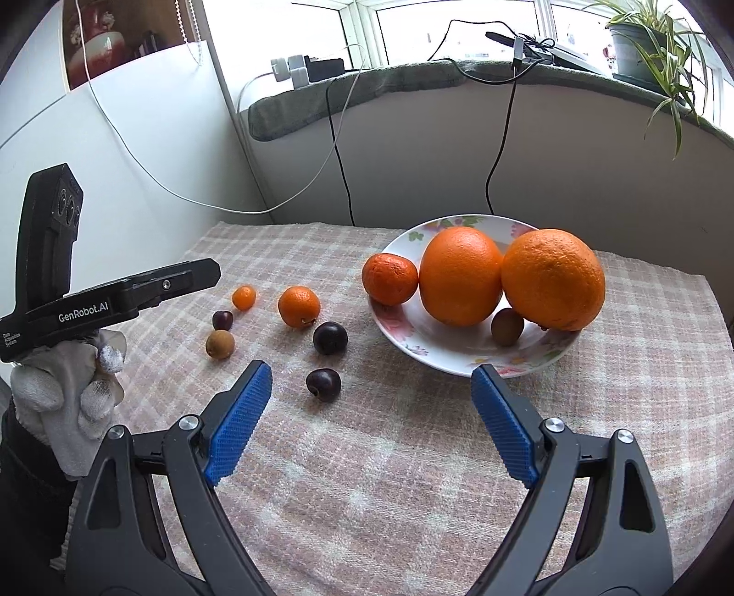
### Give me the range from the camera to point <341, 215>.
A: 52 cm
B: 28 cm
A

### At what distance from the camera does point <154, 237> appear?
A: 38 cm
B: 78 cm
A

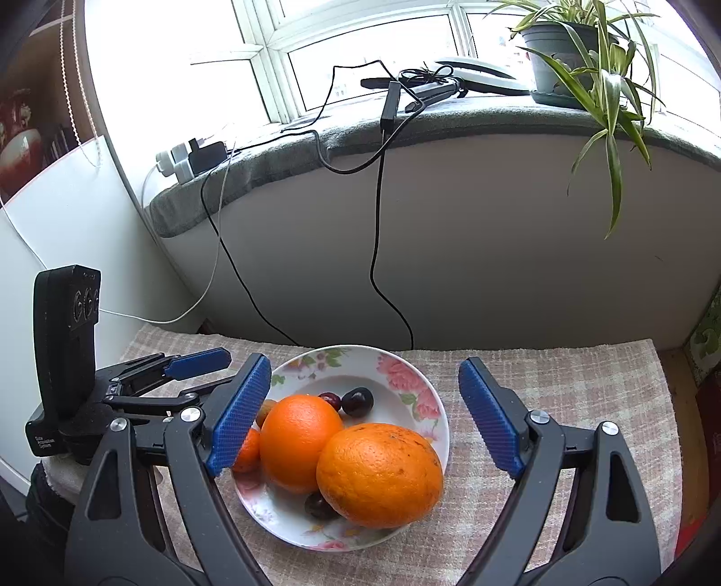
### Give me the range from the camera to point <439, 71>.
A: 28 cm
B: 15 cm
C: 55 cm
A

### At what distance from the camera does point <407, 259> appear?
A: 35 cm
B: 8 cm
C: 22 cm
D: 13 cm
A

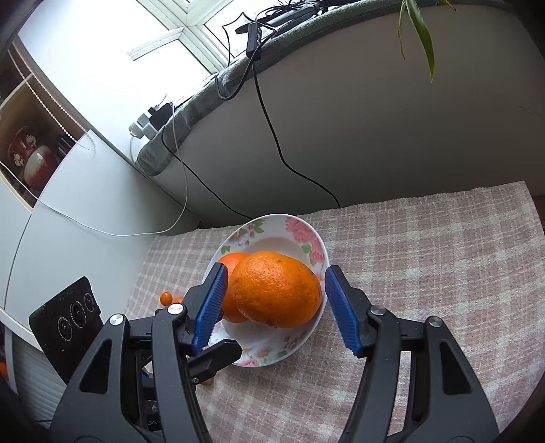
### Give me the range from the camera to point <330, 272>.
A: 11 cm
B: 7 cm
A

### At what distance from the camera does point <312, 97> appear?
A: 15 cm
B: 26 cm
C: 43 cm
B

